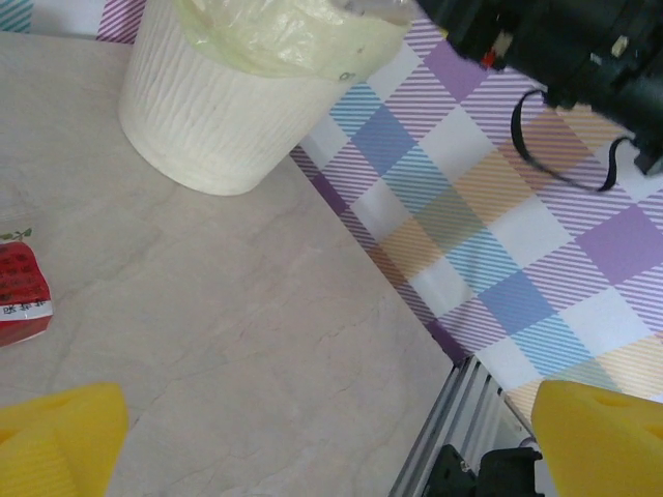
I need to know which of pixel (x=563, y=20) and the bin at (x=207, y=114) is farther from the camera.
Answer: the bin at (x=207, y=114)
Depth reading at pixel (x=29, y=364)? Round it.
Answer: about 12 in
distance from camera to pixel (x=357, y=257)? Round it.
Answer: about 26 in
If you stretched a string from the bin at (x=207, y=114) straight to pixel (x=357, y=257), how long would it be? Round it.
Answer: about 13 in
